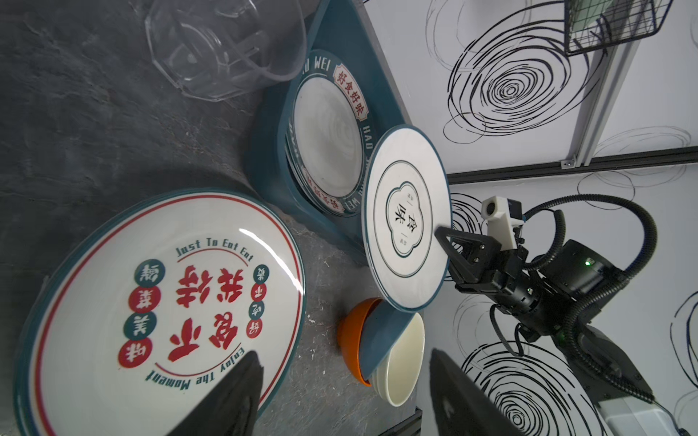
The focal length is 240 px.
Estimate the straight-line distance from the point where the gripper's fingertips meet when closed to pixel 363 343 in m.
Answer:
0.24

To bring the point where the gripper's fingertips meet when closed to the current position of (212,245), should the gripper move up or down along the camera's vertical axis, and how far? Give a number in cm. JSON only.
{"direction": "up", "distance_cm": 3.2}

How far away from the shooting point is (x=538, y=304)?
0.33m

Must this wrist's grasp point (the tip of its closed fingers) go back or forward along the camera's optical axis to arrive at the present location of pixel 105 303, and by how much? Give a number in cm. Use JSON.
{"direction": "forward", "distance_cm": 5.8}

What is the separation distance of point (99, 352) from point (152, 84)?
0.17 m

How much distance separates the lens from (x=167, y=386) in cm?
18.2

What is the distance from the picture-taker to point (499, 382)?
653mm

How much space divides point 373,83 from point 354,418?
1.657 ft

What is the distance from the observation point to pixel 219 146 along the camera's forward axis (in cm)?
22.3

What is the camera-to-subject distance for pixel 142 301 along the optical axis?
0.17 m

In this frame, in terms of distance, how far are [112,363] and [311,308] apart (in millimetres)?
199

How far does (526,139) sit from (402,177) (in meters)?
0.66

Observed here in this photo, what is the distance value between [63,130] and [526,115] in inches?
33.64

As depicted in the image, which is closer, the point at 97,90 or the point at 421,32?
the point at 97,90

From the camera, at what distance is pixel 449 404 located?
7.6 cm

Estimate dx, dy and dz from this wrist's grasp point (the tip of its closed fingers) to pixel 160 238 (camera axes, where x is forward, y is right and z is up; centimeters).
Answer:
(8.2, -13.4, 3.9)

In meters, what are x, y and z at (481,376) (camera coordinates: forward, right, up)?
(0.676, 0.377, -0.403)

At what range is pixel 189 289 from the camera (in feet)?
0.64

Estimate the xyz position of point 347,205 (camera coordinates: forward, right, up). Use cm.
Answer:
(34.2, 0.1, 2.2)

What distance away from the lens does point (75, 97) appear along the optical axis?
0.15 metres

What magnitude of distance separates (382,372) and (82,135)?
1.106 ft

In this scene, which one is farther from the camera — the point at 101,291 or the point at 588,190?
the point at 588,190

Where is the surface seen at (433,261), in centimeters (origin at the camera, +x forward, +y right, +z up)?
(32.8, 11.7, -5.0)

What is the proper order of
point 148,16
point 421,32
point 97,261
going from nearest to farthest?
point 97,261, point 148,16, point 421,32

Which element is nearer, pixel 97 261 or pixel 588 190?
pixel 97 261

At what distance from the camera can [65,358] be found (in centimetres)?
13.6

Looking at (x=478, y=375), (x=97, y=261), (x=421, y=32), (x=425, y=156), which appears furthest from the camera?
(x=478, y=375)
